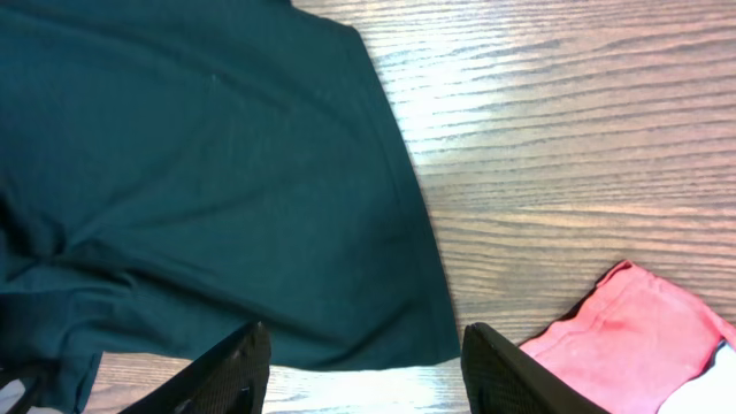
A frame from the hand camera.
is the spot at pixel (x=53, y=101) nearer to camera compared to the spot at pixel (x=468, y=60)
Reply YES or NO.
NO
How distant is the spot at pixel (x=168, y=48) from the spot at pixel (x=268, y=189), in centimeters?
13.3
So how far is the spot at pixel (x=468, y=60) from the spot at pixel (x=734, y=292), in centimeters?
25.3
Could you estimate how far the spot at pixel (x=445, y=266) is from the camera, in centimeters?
29.3
